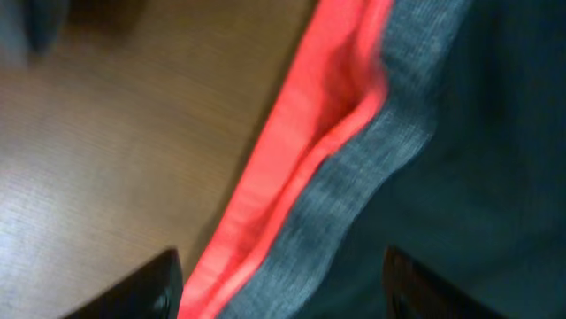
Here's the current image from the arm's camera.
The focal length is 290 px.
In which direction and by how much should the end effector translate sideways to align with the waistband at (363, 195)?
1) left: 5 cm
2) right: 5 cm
2
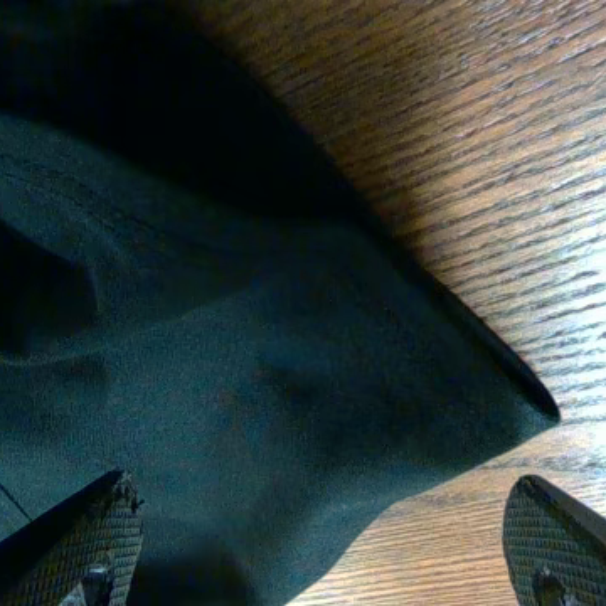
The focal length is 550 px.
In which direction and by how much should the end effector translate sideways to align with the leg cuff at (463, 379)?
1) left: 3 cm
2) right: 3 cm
2
